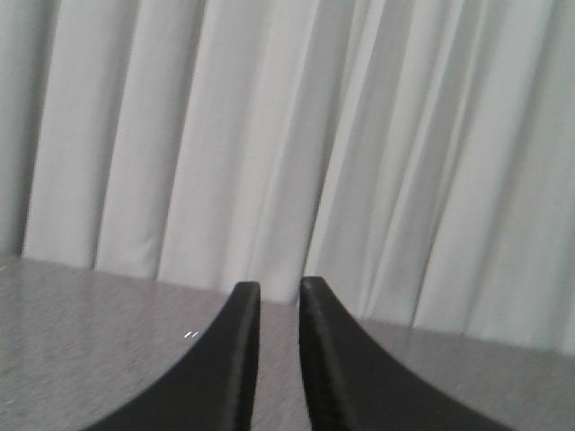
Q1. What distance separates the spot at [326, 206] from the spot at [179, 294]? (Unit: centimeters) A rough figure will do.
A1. 31 centimeters

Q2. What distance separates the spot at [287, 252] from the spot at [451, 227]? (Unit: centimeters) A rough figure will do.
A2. 31 centimeters

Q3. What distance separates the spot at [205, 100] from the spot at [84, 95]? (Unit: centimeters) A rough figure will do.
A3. 21 centimeters

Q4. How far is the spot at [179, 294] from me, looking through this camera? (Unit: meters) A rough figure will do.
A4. 0.81 meters

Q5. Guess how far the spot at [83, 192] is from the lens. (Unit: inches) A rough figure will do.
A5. 32 inches

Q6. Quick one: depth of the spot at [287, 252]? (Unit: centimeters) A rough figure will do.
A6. 84 centimeters

